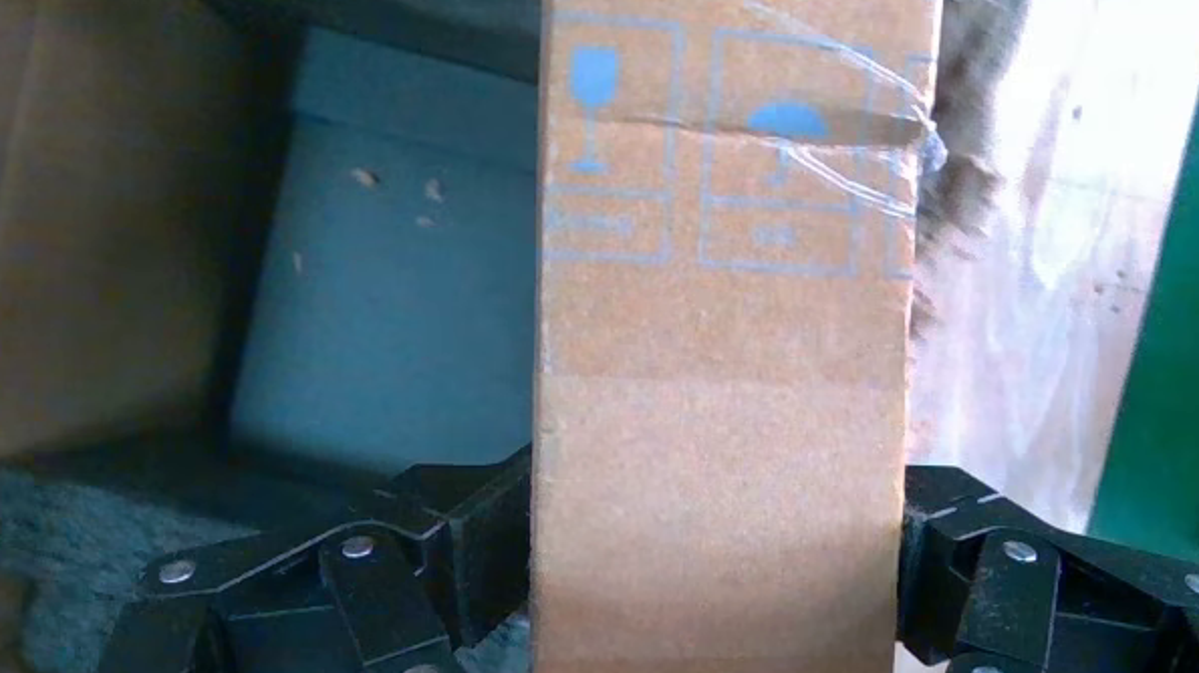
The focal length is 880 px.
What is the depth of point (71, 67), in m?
0.340
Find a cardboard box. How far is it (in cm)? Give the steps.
Position in the image: (734, 131)
Opposite edges: (541, 354), (903, 361)
Size in pixels = √((903 − 541)² + (361 − 354)²) = 362 px
True size ≈ 4.9 cm
Depth = focal length × true size ÷ size in pixels = 880 × 4.9 ÷ 362 = 11.9 cm
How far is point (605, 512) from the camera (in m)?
0.118
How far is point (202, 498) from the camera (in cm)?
37.4
